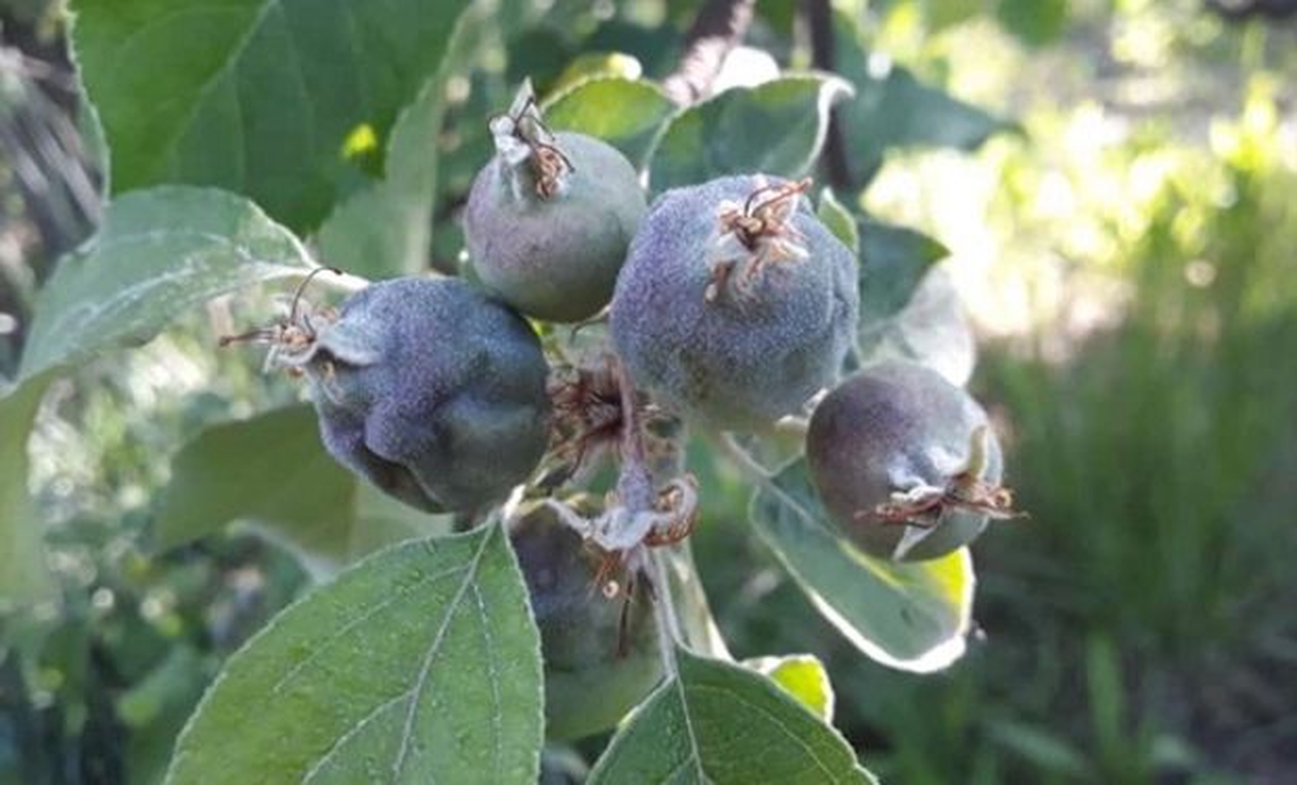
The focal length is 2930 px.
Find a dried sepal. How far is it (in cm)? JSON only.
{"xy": [754, 239], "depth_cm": 23.4}
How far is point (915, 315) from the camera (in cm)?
31.3
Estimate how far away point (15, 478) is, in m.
0.286
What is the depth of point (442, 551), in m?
0.258
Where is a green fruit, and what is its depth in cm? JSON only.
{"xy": [427, 392], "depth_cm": 24.6}
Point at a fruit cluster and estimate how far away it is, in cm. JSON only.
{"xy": [674, 356], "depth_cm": 23.8}
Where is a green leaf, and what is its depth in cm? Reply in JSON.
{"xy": [153, 271], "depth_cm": 27.9}
